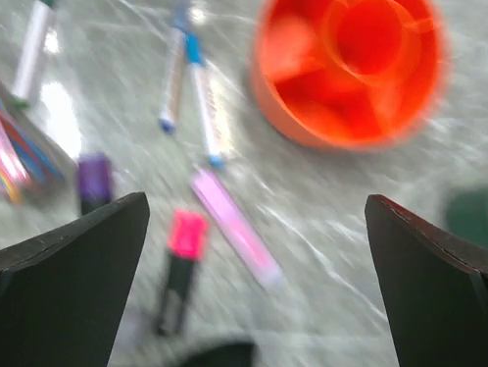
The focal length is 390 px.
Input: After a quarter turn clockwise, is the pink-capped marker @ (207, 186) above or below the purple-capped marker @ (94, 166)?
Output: below
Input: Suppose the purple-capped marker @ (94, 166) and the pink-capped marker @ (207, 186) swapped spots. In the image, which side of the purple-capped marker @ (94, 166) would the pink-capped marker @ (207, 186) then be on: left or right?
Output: left
